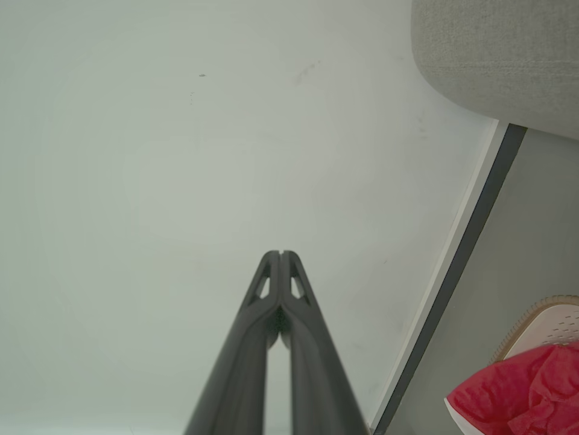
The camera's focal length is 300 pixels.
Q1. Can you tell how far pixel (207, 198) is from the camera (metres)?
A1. 0.568 m.

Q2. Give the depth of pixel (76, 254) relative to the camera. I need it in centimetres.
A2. Maybe 59.0 cm.

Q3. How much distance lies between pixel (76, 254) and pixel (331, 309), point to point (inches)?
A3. It's about 22.8 in.

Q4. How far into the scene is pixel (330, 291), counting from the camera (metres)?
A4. It's roughly 0.689 m from the lens.

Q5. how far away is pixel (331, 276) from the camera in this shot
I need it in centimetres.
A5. Roughly 67.0 cm from the viewpoint.

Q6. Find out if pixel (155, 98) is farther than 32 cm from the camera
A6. yes

